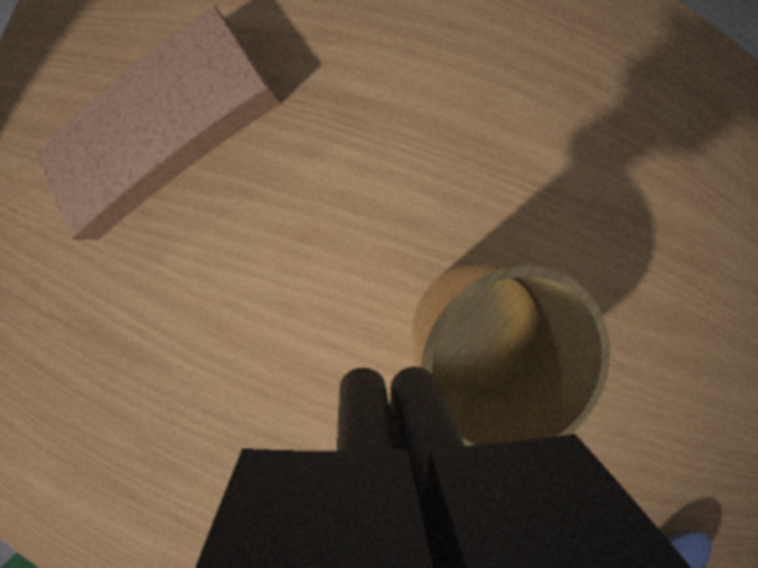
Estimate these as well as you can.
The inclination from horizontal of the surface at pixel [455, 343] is 0 degrees.
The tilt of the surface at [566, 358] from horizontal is 89 degrees.
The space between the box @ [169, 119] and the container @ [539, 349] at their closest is 11 cm.
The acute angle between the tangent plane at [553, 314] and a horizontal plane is 88 degrees.
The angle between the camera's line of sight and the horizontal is 85 degrees.
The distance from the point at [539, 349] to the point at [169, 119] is 20 cm.
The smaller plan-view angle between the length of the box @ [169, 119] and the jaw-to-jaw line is 31 degrees.
